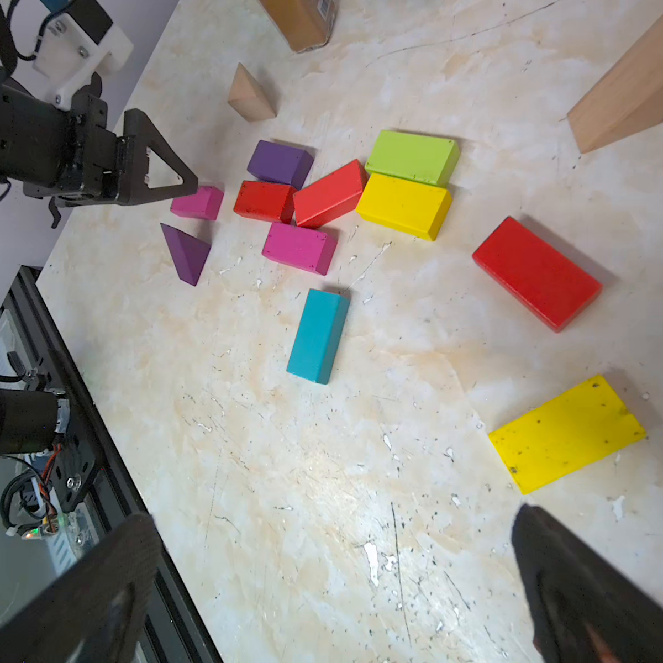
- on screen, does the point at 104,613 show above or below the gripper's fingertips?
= Below.
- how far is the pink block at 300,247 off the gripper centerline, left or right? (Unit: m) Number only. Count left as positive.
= +0.028
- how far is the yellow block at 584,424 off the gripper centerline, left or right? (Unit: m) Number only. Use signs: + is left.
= -0.120
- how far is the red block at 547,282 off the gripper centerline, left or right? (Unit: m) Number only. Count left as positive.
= -0.114
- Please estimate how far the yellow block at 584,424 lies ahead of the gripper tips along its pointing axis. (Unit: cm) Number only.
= 7.7
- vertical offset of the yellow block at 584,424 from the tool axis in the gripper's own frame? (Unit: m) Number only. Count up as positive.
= -0.034
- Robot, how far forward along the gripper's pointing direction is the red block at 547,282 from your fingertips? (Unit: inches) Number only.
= 5.0
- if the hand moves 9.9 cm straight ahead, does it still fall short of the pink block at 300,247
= Yes.
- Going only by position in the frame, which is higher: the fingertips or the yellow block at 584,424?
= The yellow block at 584,424.
